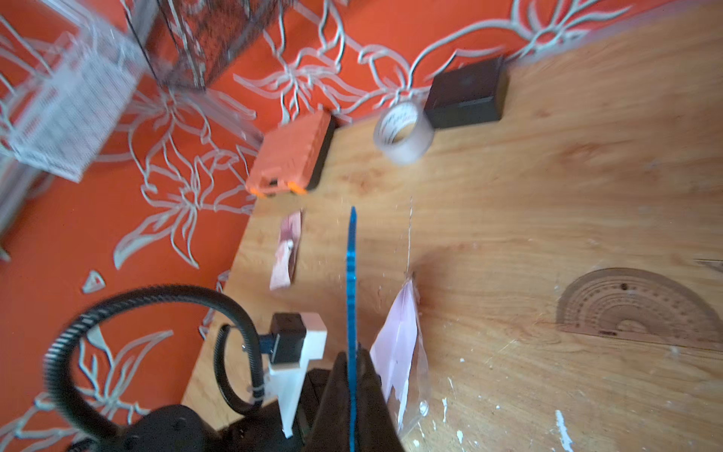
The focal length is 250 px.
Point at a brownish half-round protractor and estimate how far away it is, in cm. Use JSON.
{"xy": [623, 303], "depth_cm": 22.3}
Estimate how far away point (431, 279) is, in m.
0.341
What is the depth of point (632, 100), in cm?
27.4
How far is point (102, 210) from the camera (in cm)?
56.4
